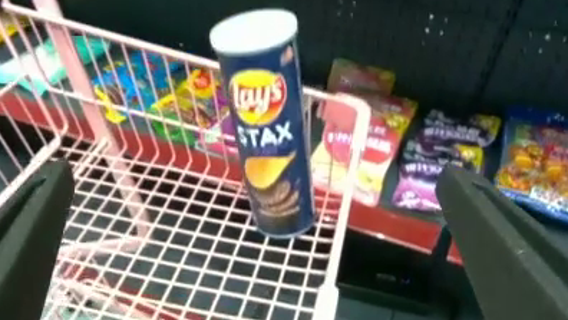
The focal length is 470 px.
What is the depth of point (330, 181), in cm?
64.9
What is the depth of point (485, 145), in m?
0.708
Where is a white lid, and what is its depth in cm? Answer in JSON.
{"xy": [257, 30], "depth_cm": 36.2}
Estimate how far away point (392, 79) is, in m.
0.808
